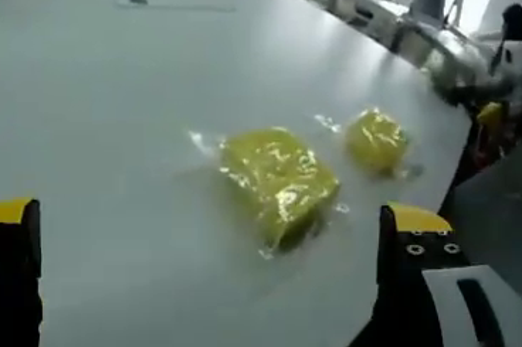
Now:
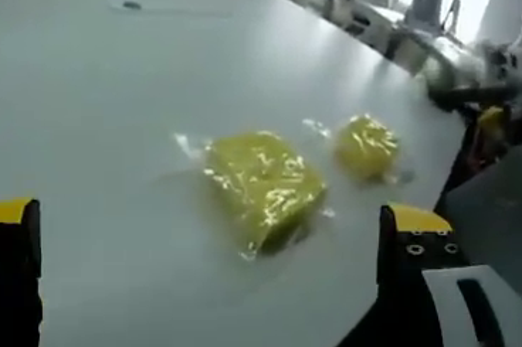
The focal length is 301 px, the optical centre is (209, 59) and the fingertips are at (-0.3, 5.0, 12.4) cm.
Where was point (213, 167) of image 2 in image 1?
[228, 165]
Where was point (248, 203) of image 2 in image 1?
[265, 200]
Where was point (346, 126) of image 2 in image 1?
[356, 121]
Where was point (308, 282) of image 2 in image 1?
[324, 279]
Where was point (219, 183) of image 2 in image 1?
[235, 181]
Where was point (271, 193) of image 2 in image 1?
[286, 189]
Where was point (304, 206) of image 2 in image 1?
[318, 202]
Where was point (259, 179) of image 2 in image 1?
[275, 176]
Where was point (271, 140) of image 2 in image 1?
[285, 136]
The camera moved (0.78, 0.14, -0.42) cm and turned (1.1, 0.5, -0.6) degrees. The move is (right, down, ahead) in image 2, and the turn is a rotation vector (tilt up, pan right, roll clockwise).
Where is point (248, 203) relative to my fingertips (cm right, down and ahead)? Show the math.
Match in image 1: (265, 200)
Lens distortion: large, but it mostly cancels out here
With the camera's turn undone = (265, 200) rotated by (-1.1, -0.5, 0.6) degrees = (261, 207)
Disparity in x = 261 - 248 = 13 px
Pixels from centre = 261 - 209 = 52 px
Depth = (focal length * move right - pixels from centre * move ahead) / disparity = (301 * 0.78 - 52 * (-0.42)) / 13 = (234.78 - (-21.84)) / 13 = 256.62 / 13 = 19.7 cm
Right of the camera: about 2.9 cm
Down from the camera: about 10.2 cm
Offset = (right, down, depth) - fingertips = (2.9, 10.2, 19.7) - (-0.3, 5.0, 12.4) = (3.2, 5.2, 7.3) cm
Would closing now pinch that exact spot? no
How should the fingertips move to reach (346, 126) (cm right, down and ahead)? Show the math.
Match in image 1: (356, 121)
Lens distortion: too large to triangulate
Depth: about 32.5 cm
Right of the camera: about 16.4 cm
Down from the camera: about 8.0 cm
Offset = (right, down, depth) - fingertips = (16.4, 8.0, 32.5) - (-0.3, 5.0, 12.4) = (16.7, 3.0, 20.1) cm
Would closing now pinch that exact spot? no
